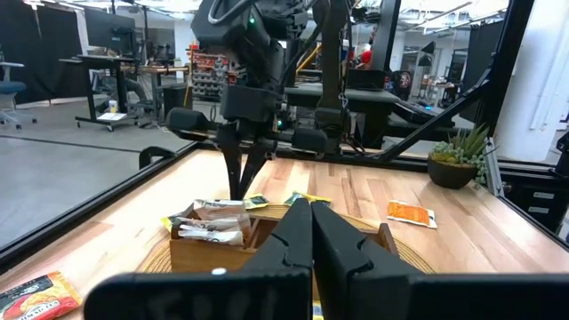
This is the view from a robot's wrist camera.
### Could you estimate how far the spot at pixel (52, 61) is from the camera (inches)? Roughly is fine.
151 inches

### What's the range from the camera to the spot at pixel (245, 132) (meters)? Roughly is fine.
0.32 meters

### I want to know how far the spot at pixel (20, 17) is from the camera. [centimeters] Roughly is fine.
347 centimeters

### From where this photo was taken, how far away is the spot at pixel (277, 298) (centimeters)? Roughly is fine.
4 centimeters

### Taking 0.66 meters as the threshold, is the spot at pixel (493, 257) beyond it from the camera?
no

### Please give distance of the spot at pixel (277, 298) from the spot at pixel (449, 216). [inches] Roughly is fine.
25 inches

